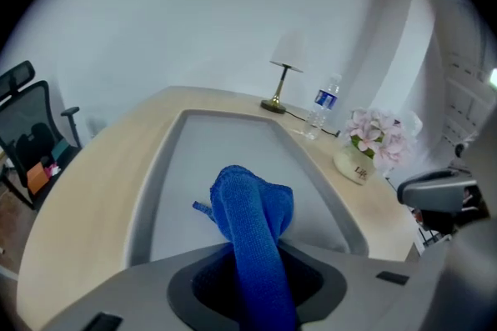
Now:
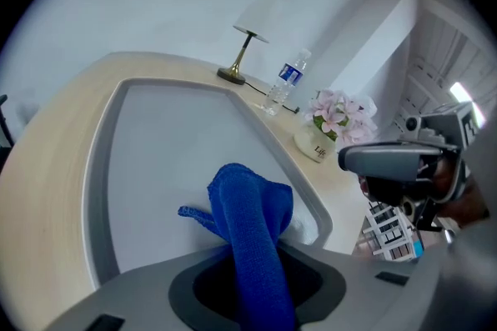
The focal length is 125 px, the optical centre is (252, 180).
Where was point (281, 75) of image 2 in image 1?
[317, 101]
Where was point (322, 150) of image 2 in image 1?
[362, 171]
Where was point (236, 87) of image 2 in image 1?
[277, 117]
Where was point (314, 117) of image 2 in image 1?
[351, 137]
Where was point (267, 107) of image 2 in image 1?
[306, 132]
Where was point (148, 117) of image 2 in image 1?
[203, 140]
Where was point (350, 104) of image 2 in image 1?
[385, 120]
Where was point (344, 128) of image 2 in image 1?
[381, 145]
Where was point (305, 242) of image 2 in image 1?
hidden
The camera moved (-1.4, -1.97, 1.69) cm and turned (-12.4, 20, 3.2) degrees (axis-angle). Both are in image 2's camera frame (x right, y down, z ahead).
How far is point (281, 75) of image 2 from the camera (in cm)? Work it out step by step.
Match in image 1: (317, 101)
Lens distortion: too large to triangulate
Estimated depth: about 29.6 cm
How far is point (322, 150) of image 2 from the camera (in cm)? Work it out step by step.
Match in image 1: (362, 171)
Lens distortion: too large to triangulate
Estimated depth: about 31.6 cm
